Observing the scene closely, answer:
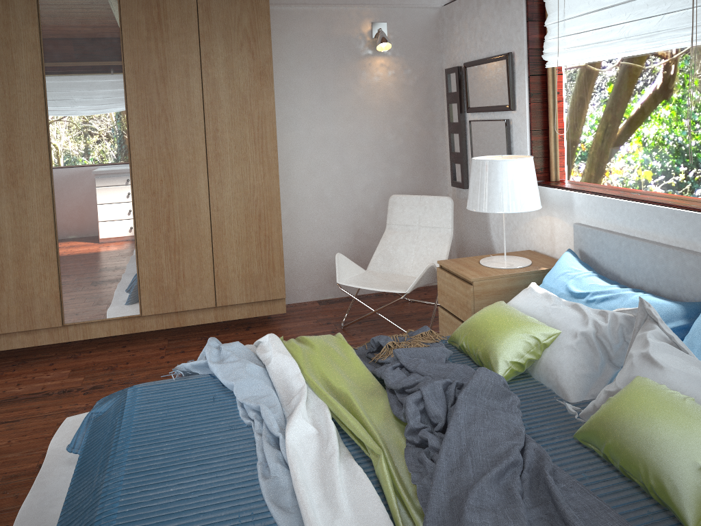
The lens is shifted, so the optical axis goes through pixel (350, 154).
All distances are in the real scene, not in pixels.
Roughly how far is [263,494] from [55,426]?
63.2 inches

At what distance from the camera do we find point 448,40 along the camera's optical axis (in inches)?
180

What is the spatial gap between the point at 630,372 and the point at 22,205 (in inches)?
125

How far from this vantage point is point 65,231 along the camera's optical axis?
349 cm

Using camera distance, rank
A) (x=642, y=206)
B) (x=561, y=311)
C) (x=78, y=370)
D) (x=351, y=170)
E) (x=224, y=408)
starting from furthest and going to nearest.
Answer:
1. (x=351, y=170)
2. (x=78, y=370)
3. (x=642, y=206)
4. (x=561, y=311)
5. (x=224, y=408)

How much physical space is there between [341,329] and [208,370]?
1420 millimetres

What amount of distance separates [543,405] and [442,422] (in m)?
0.56

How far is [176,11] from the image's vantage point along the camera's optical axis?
358 cm

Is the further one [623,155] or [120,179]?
[120,179]

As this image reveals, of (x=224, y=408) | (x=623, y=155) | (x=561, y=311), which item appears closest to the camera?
(x=224, y=408)

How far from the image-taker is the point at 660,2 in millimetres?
2681

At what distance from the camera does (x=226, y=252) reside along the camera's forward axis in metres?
3.72

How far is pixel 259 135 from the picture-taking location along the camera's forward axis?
12.3ft

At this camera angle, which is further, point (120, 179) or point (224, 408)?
point (120, 179)

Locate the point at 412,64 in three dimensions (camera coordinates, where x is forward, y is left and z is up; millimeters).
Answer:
(4630, -480, 696)

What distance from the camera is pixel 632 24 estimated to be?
2842 mm

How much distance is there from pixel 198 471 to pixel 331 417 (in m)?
0.45

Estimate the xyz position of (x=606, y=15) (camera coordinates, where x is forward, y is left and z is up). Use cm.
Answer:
(303, -130, 71)

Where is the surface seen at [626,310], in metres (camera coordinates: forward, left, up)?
(2.28, -1.05, -0.59)

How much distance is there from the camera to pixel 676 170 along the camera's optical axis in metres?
2.69

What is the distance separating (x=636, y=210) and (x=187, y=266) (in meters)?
2.53

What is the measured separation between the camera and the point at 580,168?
3.35m

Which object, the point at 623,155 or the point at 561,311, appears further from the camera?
the point at 623,155
